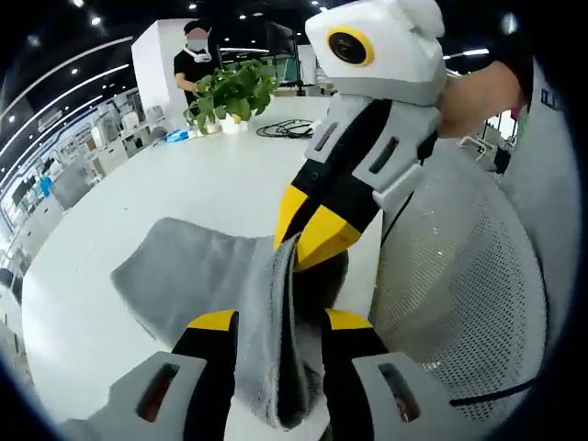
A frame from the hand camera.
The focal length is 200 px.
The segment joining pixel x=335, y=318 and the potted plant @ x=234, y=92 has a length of 73.9cm.
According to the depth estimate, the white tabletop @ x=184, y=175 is 48.8cm from the camera.
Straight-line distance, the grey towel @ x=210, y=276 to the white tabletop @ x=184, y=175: 38.2cm.
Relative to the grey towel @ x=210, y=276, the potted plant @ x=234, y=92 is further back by 33.7cm.
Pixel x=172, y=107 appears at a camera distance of 217.6cm.
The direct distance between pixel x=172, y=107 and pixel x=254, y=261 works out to 313.0cm.
